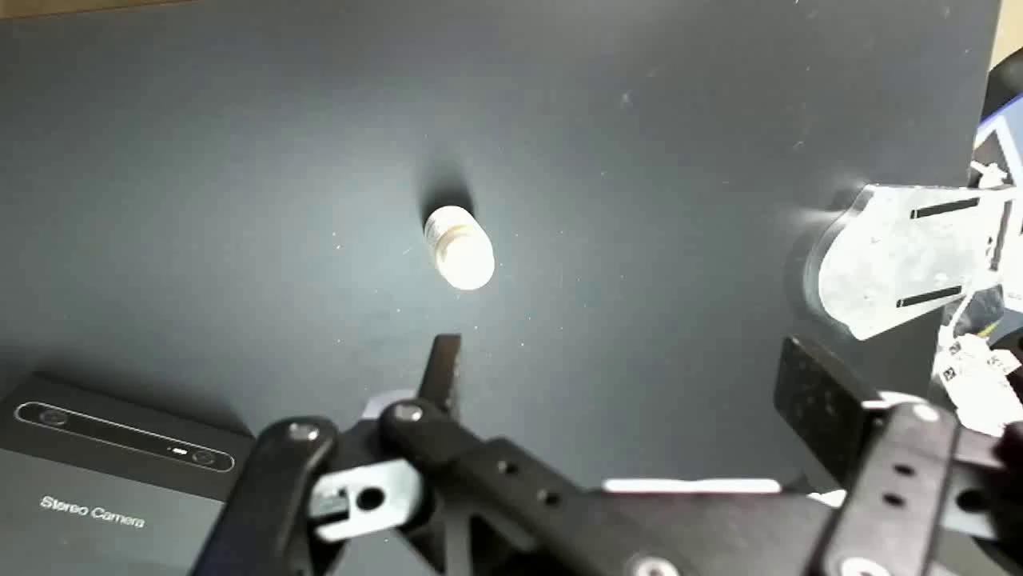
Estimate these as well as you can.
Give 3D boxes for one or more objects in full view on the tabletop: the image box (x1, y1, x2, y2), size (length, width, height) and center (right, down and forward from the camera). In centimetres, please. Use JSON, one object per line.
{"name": "white pill bottle", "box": [424, 206, 495, 290], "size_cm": [4.5, 4.4, 11.6], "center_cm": [-4.8, -4.1, 50.9]}

